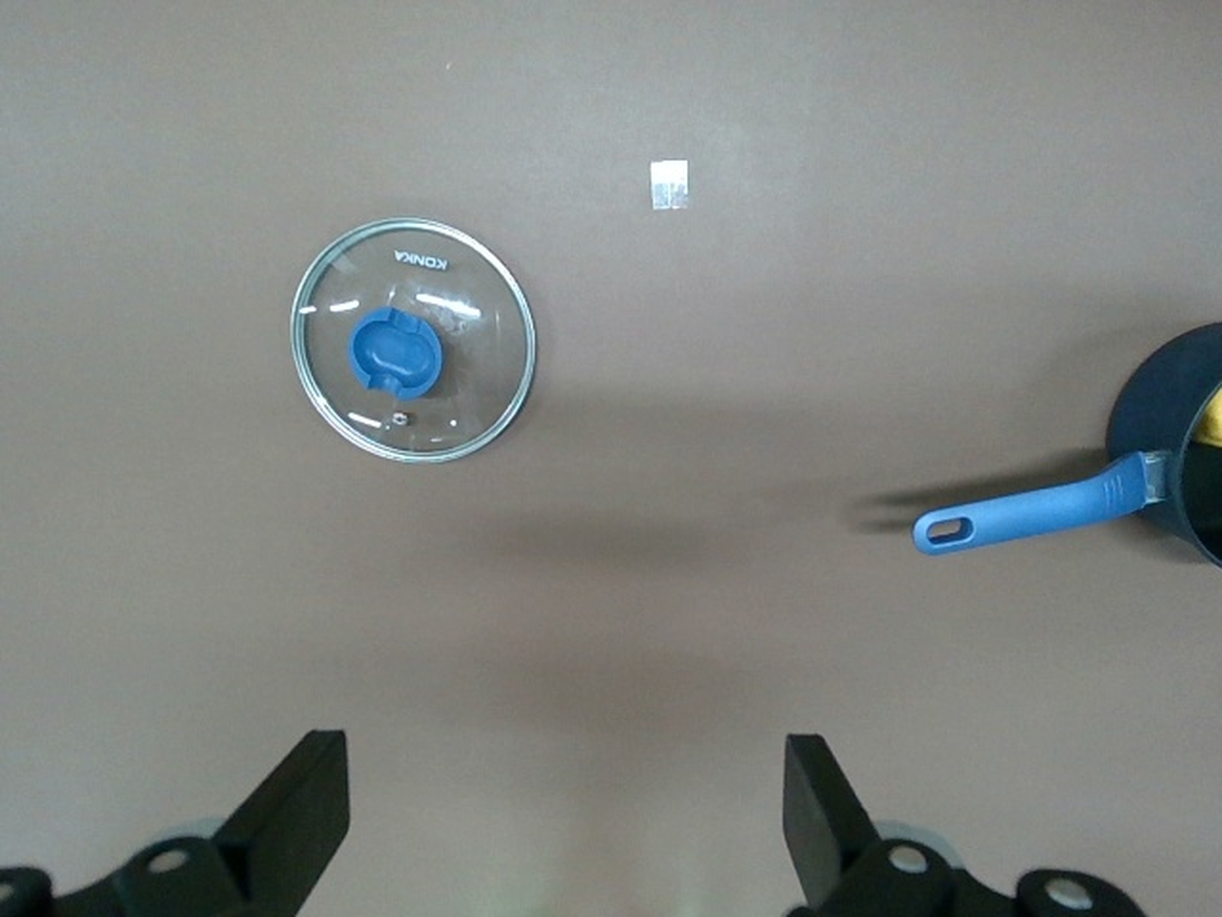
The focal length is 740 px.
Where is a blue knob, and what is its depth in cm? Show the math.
Pixel: (392, 344)
Opposite edges: (352, 336), (439, 371)
Span in pixels = sqrt((439 - 352)**2 + (371 - 336)**2) = 94 px
True span ~ 6.2 cm
Depth = focal length * true span / span in pixels = 740 * 6.2 / 94 = 48.8 cm
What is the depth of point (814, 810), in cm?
12.4
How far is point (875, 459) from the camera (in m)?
0.548
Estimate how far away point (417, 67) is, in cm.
47.9
